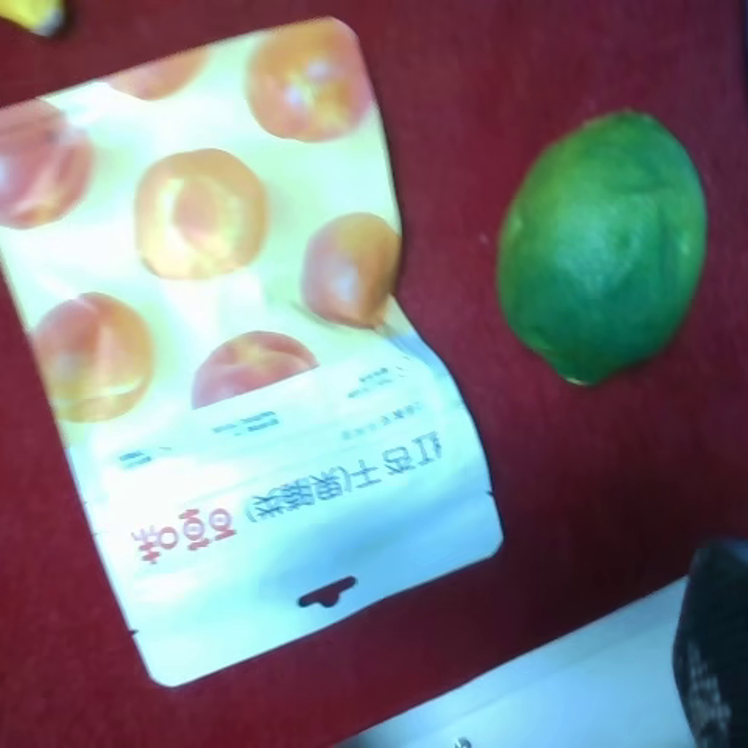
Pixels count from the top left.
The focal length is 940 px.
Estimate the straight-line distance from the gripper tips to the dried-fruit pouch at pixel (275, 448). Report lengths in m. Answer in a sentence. From the end effector fingertips to the dried-fruit pouch at pixel (275, 448) it is 0.193 m.
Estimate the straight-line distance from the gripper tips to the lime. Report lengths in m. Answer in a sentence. From the end effector fingertips to the lime it is 0.204 m.
